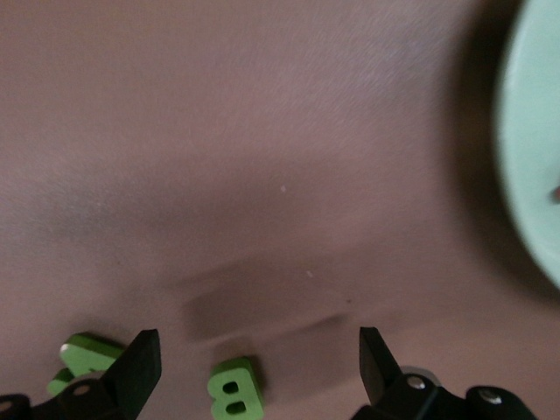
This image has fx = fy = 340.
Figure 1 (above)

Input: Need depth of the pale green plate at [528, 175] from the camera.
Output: The camera sees the pale green plate at [528, 175] at a depth of 14.4 cm.
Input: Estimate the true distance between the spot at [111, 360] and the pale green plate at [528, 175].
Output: From the spot at [111, 360] to the pale green plate at [528, 175] it is 20.6 cm.
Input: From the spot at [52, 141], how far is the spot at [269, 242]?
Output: The Euclidean distance from the spot at [52, 141] to the spot at [269, 242] measures 10.6 cm.
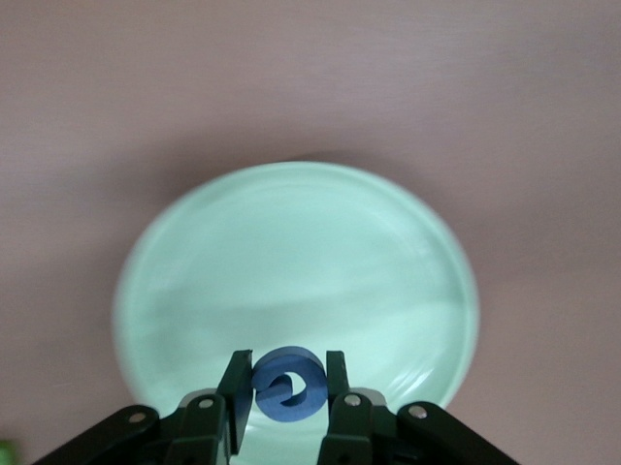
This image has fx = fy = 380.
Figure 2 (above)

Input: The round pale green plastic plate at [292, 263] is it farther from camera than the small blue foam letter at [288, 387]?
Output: yes
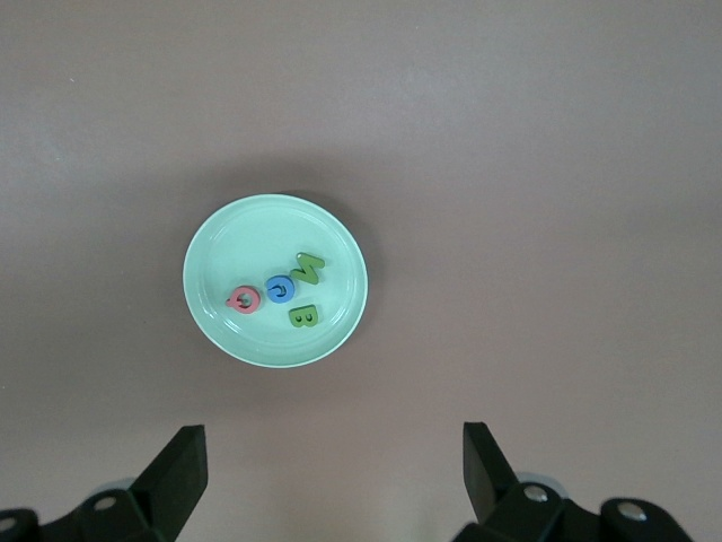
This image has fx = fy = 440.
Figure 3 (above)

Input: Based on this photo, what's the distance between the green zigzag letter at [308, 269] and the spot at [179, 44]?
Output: The 3D distance between the green zigzag letter at [308, 269] and the spot at [179, 44] comes to 25.8 cm.
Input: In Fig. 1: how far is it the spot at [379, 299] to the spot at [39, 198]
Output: Measured in 3D, the distance from the spot at [379, 299] to the spot at [39, 198] is 16.4 cm.
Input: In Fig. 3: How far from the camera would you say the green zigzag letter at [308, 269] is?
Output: The depth of the green zigzag letter at [308, 269] is 48.3 cm.
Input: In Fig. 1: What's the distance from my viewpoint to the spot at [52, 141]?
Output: The spot at [52, 141] appears at a camera distance of 14.7 cm.
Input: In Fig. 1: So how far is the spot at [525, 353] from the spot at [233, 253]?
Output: A string stretched from the spot at [525, 353] to the spot at [233, 253] would measure 15.6 cm.
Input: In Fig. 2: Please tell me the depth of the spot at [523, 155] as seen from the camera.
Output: The camera sees the spot at [523, 155] at a depth of 21.1 cm.
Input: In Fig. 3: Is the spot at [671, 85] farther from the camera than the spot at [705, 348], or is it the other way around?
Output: In terms of distance to the camera, between the spot at [671, 85] and the spot at [705, 348] the larger belongs to the spot at [705, 348].
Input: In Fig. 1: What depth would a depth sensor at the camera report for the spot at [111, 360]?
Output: The spot at [111, 360] is at a depth of 15.8 cm.
